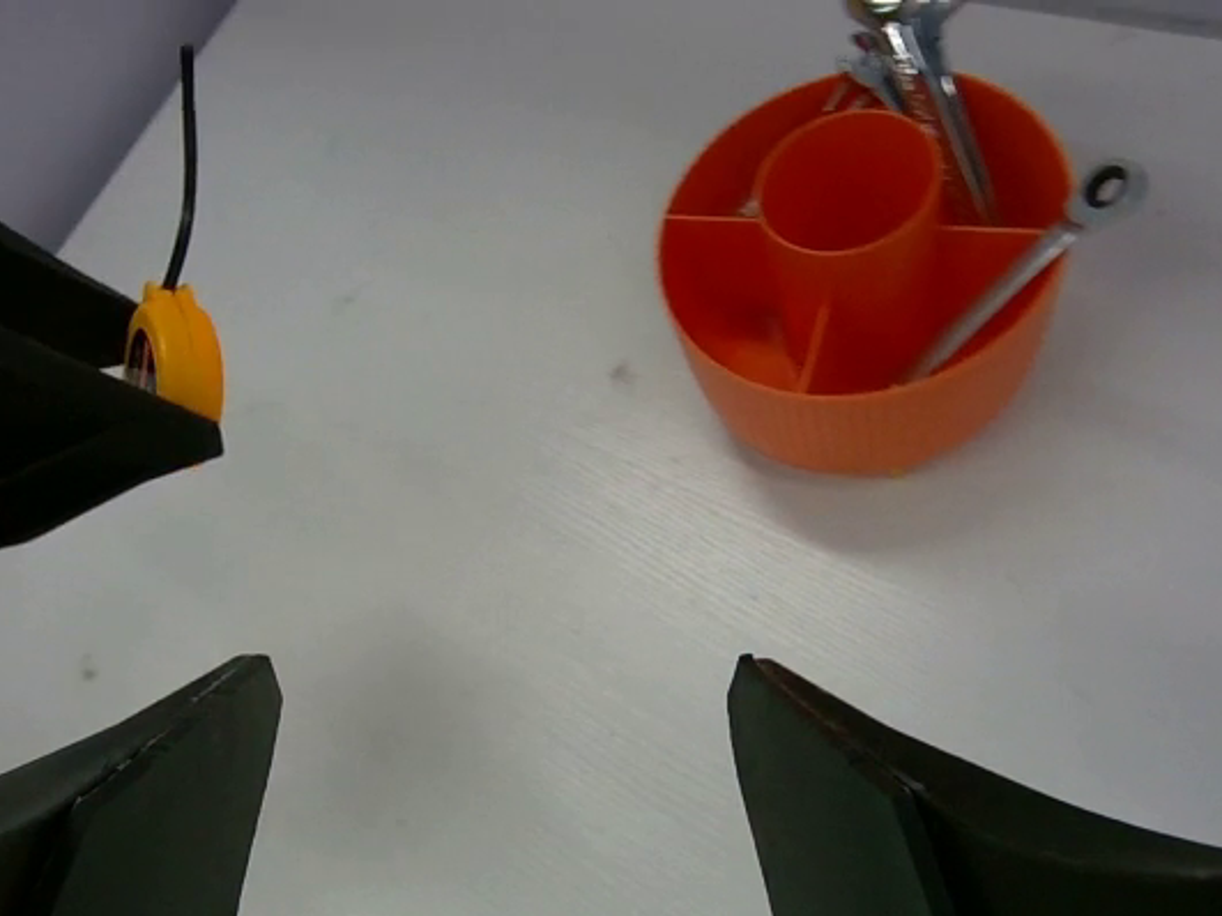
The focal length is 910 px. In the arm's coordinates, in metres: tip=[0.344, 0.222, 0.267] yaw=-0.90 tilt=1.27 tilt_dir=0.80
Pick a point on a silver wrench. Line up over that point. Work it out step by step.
Silver wrench: at (1117, 185)
Going straight down, the gripper lands at: (746, 821)
Gap right in the image ~ 0.156 m
Gap up in the image ~ 0.187 m
Image right, in the arm's axes = (cos(yaw), sin(yaw)) = (cos(-0.90), sin(-0.90)) = (0.622, -0.783)
Image up, in the arm's axes = (-sin(yaw), cos(yaw)) = (0.783, 0.622)
Move = gap right * image right + gap up * image up = 0.156 * (0.622, -0.783) + 0.187 * (0.783, 0.622) = (0.243, -0.006) m
New position = tip + move = (0.344, 0.222) + (0.243, -0.006) = (0.587, 0.216) m
Length of the move = sqrt(0.243**2 + (-0.006)**2) = 0.243 m
Lined up already (within 0.02 m)? 0.243 >= 0.02, so no
